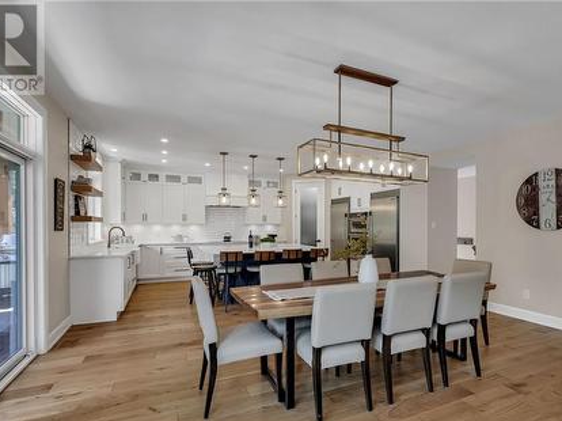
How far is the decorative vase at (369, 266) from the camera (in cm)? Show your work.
Edges: (368, 253), (368, 283)
Physical span ≈ 25.0 cm
Span in pixels = 283 − 253 = 30 px
Focal length ≈ 320 px
Depth = focal length × physical span / span in pixels = 320 × 25.0 / 30 = 266.7 cm
